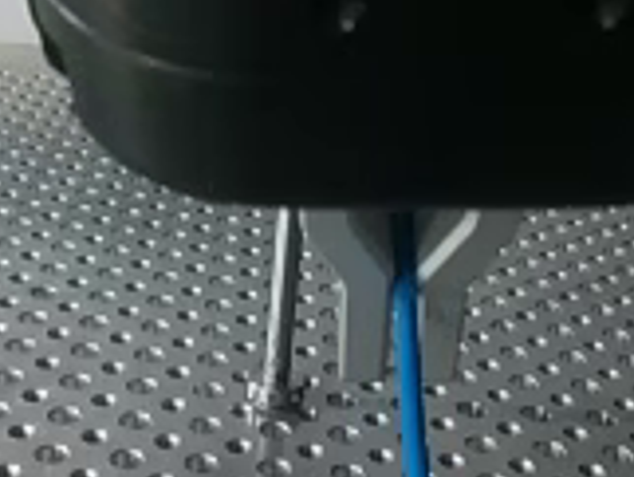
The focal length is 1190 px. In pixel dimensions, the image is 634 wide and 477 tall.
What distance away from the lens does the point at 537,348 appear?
40.4 centimetres

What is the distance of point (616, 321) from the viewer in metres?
0.431

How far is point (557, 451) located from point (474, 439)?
24 mm

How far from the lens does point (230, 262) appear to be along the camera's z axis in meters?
0.447

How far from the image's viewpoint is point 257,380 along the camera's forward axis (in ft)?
1.200

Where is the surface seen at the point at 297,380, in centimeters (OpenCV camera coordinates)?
(-0.6, 4.4, 36.7)

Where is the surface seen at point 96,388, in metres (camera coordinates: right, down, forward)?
(-0.065, 0.044, 0.352)

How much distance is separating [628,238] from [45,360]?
0.858 ft

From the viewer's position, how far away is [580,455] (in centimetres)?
34.3

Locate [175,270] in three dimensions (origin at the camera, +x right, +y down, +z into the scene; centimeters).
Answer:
(-5.2, 1.2, 43.7)

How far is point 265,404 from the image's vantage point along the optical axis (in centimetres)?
34.9

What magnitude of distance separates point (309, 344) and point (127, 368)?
62 mm

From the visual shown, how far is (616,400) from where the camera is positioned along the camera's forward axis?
37.6 centimetres

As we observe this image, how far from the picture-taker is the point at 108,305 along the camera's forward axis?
0.403 m

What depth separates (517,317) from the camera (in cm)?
42.7
